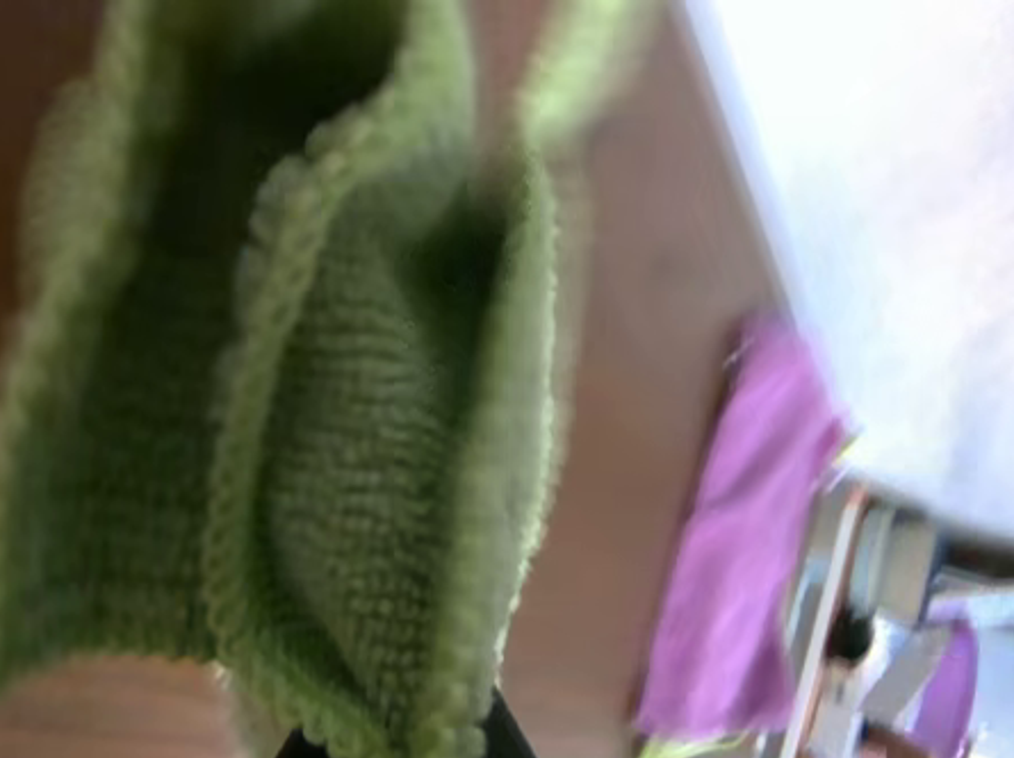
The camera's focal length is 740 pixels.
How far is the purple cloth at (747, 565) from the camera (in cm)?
52.3
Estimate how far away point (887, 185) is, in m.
0.449
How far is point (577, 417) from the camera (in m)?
0.321
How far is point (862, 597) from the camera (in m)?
1.226
